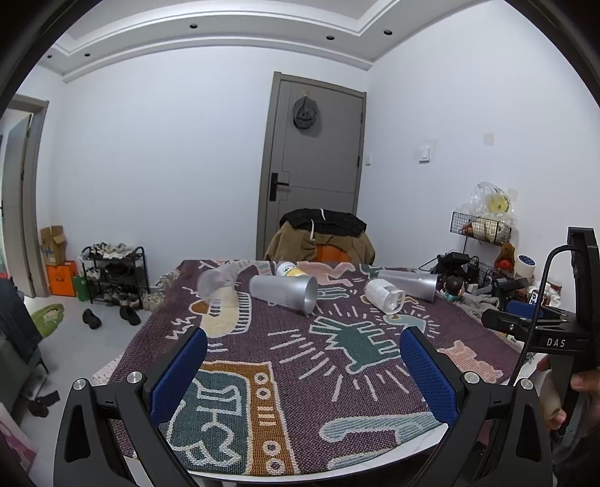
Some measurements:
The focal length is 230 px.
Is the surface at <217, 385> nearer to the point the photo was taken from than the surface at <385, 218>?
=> yes
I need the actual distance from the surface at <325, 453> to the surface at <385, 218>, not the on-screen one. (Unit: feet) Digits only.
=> 5
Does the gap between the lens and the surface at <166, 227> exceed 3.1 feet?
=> yes
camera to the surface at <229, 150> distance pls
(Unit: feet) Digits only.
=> 5
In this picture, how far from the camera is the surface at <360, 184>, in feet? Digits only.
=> 6
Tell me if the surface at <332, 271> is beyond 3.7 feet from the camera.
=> no
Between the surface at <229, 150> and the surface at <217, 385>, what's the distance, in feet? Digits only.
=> 6
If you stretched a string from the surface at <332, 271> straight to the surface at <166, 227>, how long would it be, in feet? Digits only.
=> 5
